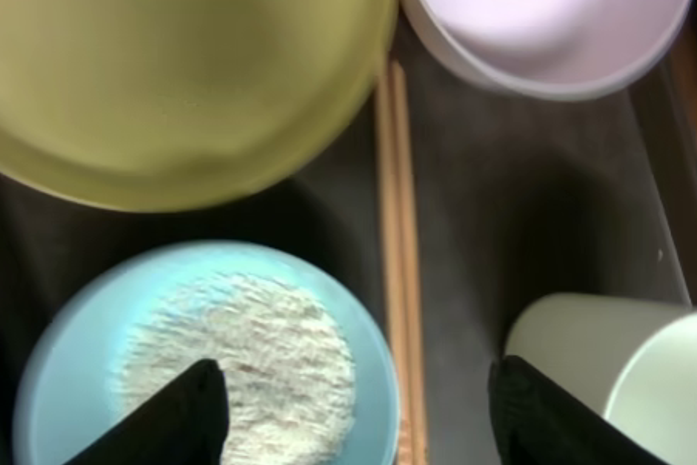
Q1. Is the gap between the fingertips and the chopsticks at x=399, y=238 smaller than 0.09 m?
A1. No

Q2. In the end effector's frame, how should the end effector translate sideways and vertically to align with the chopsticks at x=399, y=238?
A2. 0.021 m right, 0.038 m down

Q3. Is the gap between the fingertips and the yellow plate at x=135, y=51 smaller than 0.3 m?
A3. Yes

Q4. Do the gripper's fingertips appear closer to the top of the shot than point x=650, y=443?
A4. Yes

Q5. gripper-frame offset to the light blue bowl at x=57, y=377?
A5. 0.103 m left, 0.059 m down, 0.060 m forward

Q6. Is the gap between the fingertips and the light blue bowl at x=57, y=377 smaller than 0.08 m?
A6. No

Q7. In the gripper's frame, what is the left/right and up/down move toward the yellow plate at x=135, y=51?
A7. 0.088 m left, 0.040 m up

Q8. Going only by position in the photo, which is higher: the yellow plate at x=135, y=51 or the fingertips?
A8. The yellow plate at x=135, y=51

